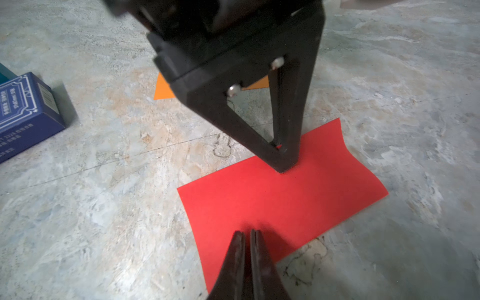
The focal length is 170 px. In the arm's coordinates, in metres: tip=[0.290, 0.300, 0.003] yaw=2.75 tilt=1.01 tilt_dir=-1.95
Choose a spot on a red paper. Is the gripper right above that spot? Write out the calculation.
Red paper: at (272, 205)
Going straight down, the gripper lands at: (245, 244)
Gap right in the image ≈ 0.017 m
Gap up in the image ≈ 0.020 m
Image right, in the arm's axes = (cos(yaw), sin(yaw)) = (cos(2.75), sin(2.75)) = (-0.924, 0.382)
Image up, in the arm's axes = (-sin(yaw), cos(yaw)) = (-0.382, -0.924)
Move = gap right × image right + gap up × image up = 0.017 × (-0.924, 0.382) + 0.020 × (-0.382, -0.924) = (-0.023, -0.012) m
Goal = tip + move = (0.290, 0.300) + (-0.023, -0.012) = (0.267, 0.288) m
Distance to move = √((-0.023)² + (-0.012)²) = 0.026 m
Lined up (within 0.02 m)? 0.026 ≥ 0.02, so no
